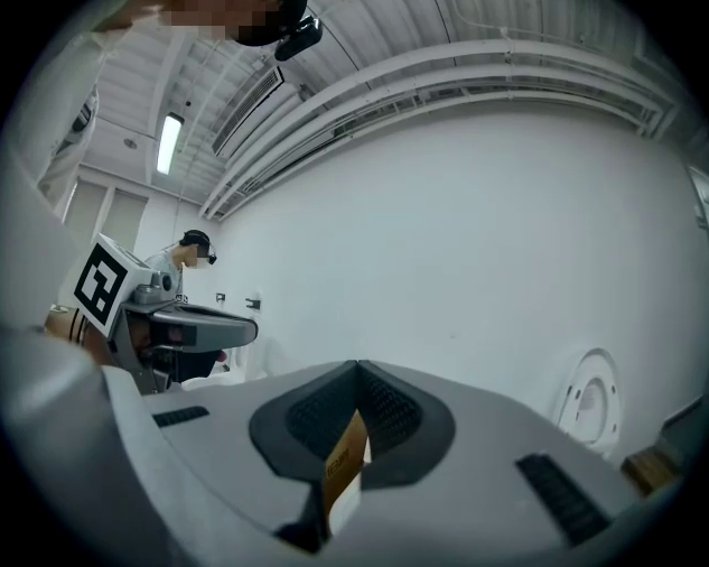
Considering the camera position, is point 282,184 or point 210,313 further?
point 282,184

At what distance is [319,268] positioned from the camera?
3.945ft

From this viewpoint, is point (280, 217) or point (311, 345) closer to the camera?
point (311, 345)

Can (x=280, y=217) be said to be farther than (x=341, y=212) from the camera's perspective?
Yes

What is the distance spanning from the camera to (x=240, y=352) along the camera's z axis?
1218 mm

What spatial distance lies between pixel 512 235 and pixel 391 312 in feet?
2.382

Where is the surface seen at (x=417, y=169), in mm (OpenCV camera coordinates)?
(394, -716, 908)

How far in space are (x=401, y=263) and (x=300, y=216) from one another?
1.034 m

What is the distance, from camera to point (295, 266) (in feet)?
4.453

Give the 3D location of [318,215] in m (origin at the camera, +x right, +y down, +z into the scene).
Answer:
(-0.291, -0.549, 1.300)

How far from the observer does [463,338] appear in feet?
2.257

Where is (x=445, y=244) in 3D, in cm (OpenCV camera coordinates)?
(46.1, -19.5, 78.7)

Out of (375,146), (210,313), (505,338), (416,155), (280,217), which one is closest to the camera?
(210,313)

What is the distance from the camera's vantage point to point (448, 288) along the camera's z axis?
2.480 ft

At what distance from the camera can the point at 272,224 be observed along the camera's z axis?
1.674m

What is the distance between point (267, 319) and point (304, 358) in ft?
1.897

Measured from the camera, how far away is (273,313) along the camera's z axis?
4.688ft

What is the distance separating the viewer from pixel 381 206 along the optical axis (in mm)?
1009

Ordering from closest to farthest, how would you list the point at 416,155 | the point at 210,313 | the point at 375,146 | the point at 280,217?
the point at 210,313 → the point at 416,155 → the point at 375,146 → the point at 280,217

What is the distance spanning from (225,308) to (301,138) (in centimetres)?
233.8

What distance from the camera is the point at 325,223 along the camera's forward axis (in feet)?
4.076

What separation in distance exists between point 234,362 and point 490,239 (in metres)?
2.020

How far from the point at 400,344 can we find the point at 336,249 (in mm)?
729
